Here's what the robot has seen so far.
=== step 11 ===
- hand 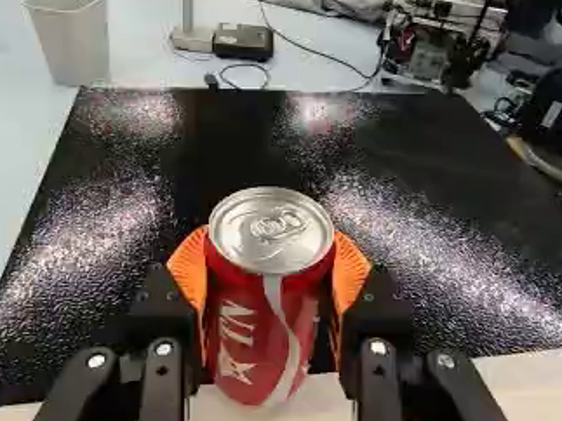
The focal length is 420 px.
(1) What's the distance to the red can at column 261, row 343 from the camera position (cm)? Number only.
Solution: 19.8
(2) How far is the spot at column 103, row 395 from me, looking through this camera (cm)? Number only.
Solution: 11.8
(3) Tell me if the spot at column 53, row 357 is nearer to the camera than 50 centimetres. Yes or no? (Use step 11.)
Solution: yes
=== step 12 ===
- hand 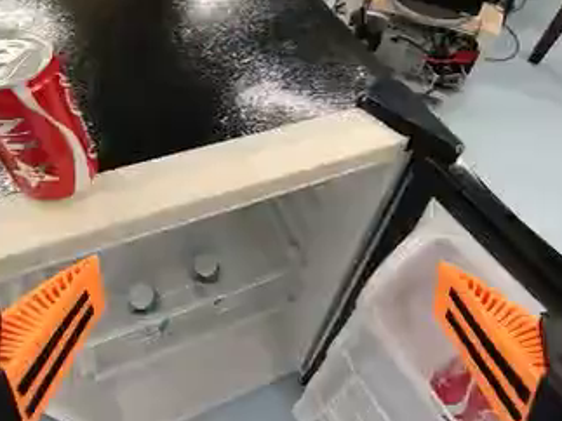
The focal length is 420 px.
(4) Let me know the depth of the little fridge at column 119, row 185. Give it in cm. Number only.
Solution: 31.4
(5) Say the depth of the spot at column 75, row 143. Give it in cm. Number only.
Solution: 28.4
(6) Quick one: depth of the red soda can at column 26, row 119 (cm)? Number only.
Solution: 24.9
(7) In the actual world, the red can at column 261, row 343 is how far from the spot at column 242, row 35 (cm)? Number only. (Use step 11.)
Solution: 246.1
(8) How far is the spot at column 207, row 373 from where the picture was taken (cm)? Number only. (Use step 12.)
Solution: 85.1
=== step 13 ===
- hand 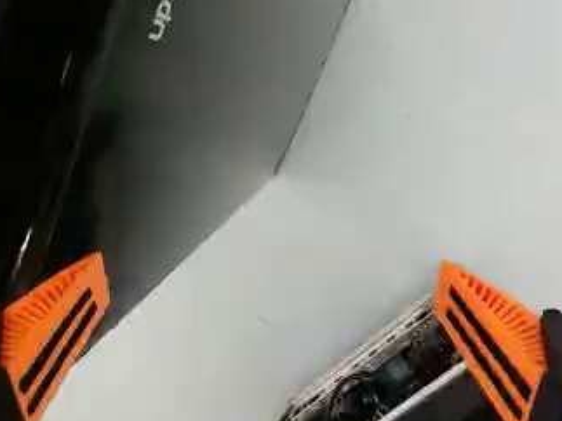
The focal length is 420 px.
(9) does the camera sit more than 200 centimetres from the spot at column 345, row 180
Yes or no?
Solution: no
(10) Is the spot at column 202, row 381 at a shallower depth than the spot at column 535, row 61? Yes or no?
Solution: no
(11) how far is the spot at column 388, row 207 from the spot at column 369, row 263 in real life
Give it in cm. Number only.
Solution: 13.1
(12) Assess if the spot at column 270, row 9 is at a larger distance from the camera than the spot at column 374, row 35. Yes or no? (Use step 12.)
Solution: no
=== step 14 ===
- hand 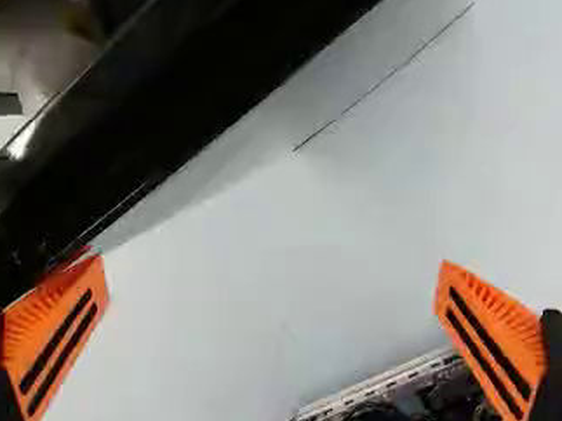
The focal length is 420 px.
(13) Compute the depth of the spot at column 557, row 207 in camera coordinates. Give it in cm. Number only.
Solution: 85.2
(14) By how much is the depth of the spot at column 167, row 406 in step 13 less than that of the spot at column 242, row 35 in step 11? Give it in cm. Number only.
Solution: 133.2
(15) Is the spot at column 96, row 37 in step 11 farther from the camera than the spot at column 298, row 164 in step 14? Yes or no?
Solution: yes
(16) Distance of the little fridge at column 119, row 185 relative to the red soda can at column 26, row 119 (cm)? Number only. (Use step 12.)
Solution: 8.2
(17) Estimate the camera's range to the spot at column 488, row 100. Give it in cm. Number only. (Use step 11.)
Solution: 235.1
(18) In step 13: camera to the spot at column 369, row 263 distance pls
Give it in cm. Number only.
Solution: 93.2
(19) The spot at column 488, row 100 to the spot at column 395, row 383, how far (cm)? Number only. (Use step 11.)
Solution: 259.9
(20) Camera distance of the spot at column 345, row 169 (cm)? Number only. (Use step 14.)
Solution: 87.4
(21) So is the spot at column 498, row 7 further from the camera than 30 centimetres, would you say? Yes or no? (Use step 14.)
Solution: yes
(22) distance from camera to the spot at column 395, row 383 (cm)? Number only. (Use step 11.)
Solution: 12.1
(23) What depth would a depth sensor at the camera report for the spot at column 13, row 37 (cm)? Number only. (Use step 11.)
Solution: 219.9
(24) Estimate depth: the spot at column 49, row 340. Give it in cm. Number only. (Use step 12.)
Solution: 13.7
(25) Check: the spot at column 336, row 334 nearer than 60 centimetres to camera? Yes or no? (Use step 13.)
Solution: no
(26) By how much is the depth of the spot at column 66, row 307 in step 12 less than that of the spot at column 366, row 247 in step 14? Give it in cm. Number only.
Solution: 75.5
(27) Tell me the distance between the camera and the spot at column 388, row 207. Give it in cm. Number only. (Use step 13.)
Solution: 90.2
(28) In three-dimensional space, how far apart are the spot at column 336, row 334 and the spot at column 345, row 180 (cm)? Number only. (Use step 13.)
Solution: 35.8
